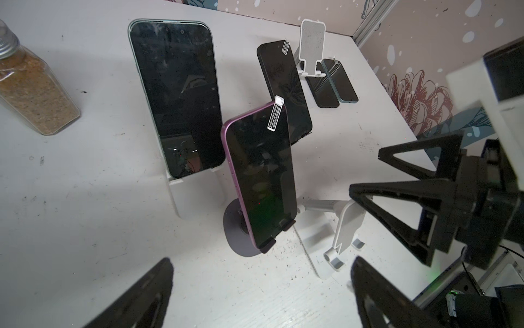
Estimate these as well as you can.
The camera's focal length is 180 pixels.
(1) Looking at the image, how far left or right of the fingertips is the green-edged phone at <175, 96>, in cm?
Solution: 8.2 cm left.
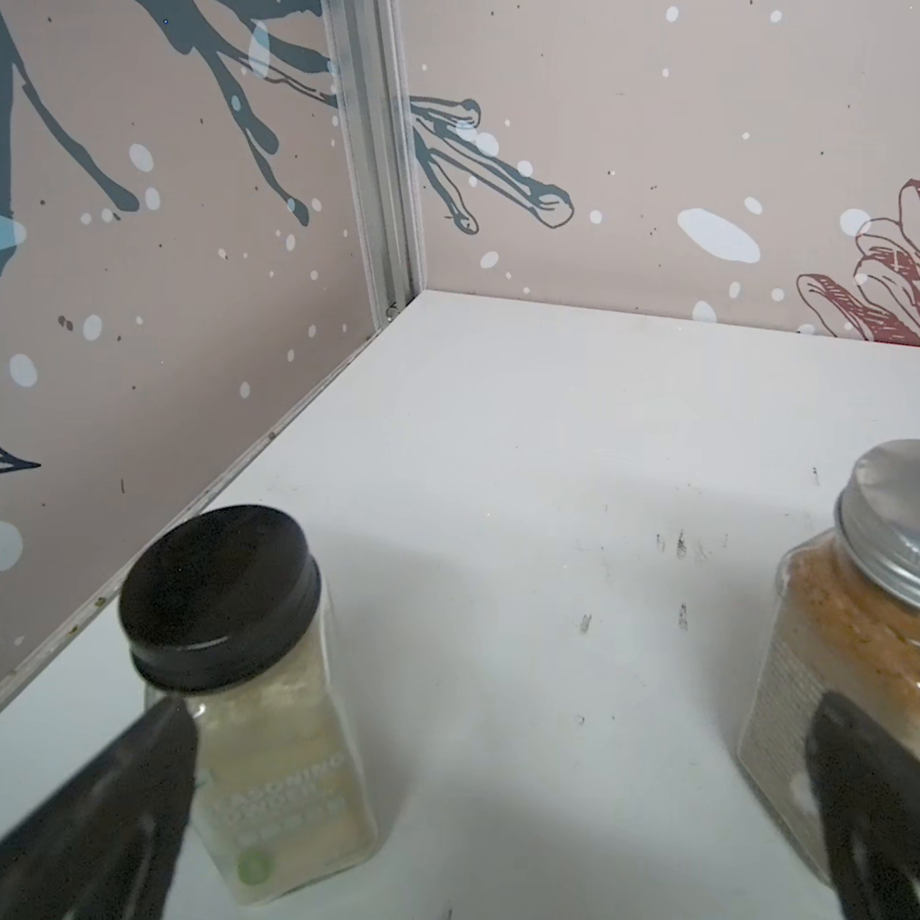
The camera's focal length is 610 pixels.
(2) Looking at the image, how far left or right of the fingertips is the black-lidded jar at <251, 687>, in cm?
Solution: 5.4 cm left.
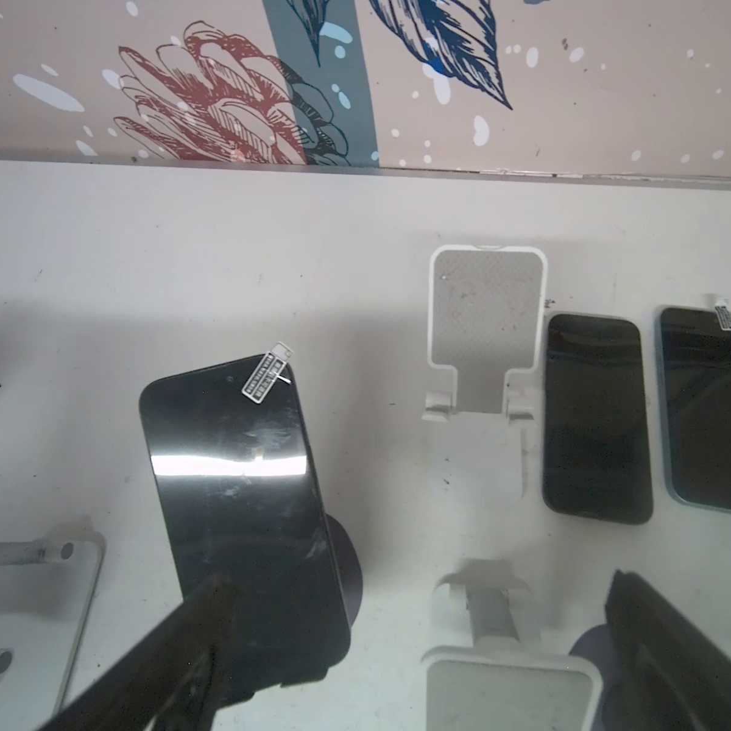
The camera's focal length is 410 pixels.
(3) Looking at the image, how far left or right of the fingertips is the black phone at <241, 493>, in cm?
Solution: 8.6 cm left.
